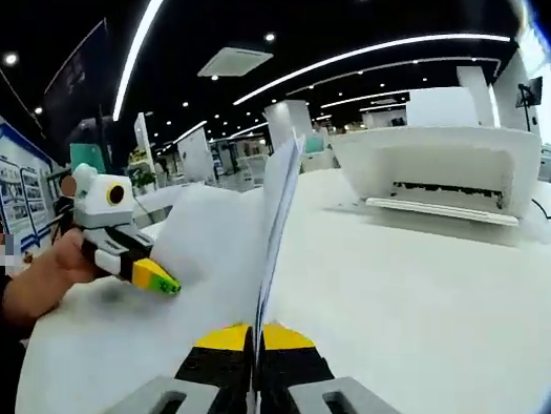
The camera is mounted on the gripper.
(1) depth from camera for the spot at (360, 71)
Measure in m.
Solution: 4.27 metres
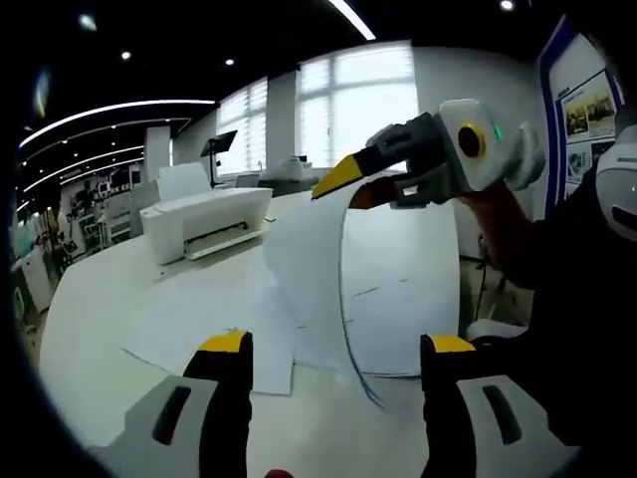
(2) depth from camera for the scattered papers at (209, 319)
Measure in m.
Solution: 0.27 metres
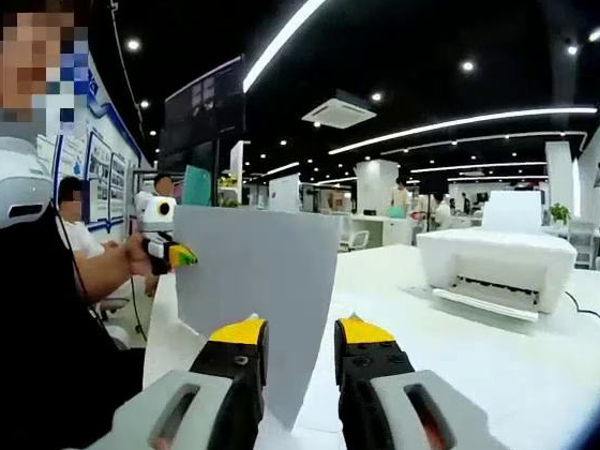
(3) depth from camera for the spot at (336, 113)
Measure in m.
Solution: 3.25 metres
